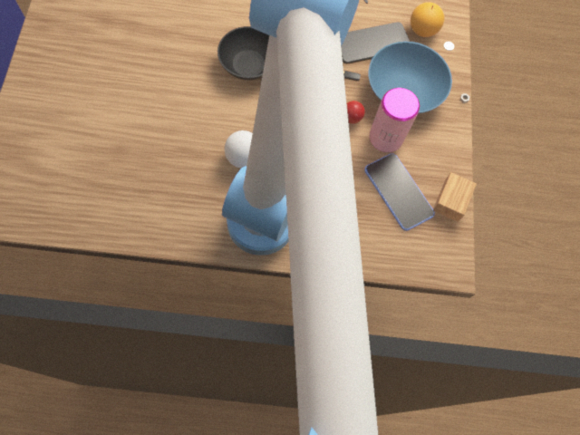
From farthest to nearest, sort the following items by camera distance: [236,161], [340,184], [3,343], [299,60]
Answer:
[236,161] > [3,343] > [299,60] > [340,184]

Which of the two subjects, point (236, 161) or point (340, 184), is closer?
point (340, 184)

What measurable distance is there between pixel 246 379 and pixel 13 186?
533mm

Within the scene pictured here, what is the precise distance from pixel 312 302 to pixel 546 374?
26.2cm

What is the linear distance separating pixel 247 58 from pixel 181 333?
70.3cm

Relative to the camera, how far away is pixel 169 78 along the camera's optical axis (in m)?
1.092

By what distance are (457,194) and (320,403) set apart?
62.2cm

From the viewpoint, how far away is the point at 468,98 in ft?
3.619

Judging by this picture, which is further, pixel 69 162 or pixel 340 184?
pixel 69 162

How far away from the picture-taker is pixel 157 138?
1044 millimetres

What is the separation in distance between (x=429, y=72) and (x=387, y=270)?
0.413 meters

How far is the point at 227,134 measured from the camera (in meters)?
1.055

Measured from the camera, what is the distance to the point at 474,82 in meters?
2.247

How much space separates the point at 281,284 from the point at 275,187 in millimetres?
1121

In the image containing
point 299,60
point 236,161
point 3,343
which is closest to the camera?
point 299,60

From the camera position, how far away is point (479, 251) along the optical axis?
1992 mm

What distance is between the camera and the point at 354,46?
1.132 metres

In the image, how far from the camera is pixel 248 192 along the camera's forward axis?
849mm

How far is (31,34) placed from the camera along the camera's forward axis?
1.110 meters

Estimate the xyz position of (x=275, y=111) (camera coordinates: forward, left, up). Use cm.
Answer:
(70.6, 1.8, 13.4)

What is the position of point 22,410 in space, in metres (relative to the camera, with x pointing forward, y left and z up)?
(1.724, 0.820, -0.593)

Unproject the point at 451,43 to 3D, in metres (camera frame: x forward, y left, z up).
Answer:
(1.156, -0.332, 0.356)
